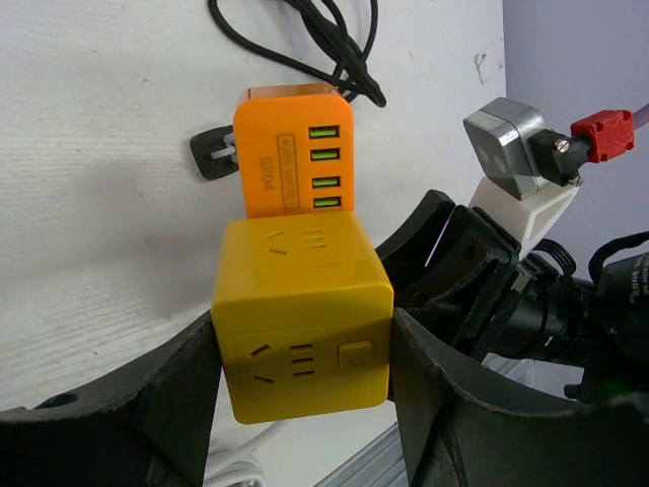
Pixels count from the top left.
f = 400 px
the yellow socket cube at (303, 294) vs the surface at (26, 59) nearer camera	The yellow socket cube at (303, 294)
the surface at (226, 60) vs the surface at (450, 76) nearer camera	The surface at (226, 60)
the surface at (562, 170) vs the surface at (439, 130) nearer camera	The surface at (562, 170)
